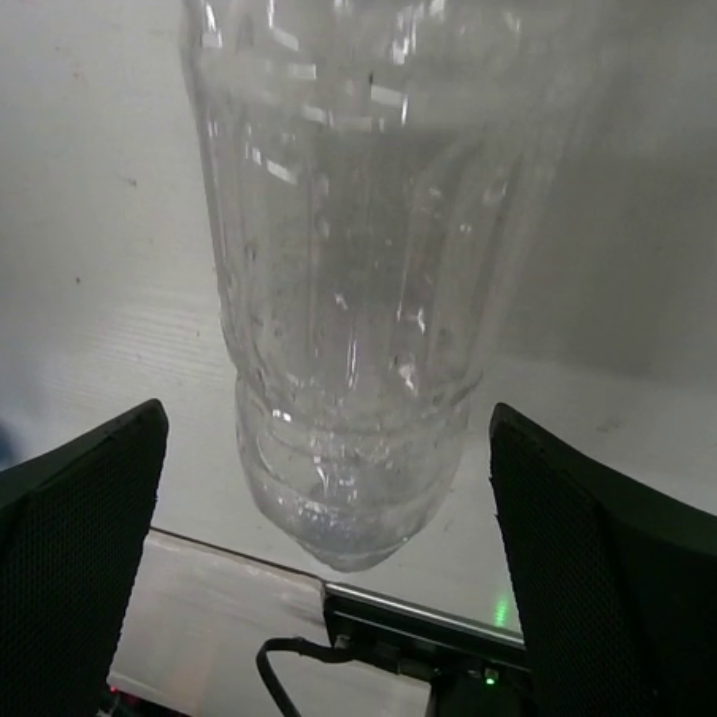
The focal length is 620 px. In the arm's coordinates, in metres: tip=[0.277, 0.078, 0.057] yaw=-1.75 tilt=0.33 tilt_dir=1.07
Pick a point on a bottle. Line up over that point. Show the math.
Bottle: at (337, 257)
Spot straight below the gripper: (377, 302)
Offset right in the image: about -0.012 m
Offset up in the image: about 0.014 m
Image right, in the arm's axes = (cos(yaw), sin(yaw)) = (cos(-1.75), sin(-1.75)) = (-0.178, -0.984)
Image up, in the arm's axes = (-sin(yaw), cos(yaw)) = (0.984, -0.178)
Move = offset right * image right + offset up * image up = -0.012 * (-0.178, -0.984) + 0.014 * (0.984, -0.178) = (0.016, 0.009) m
New position = tip + move = (0.277, 0.078) + (0.016, 0.009) = (0.293, 0.087) m
Distance to move = sqrt(0.016^2 + 0.009^2) = 0.018 m
Lined up before the move (within 0.02 m)? 0.018 < 0.02, so yes
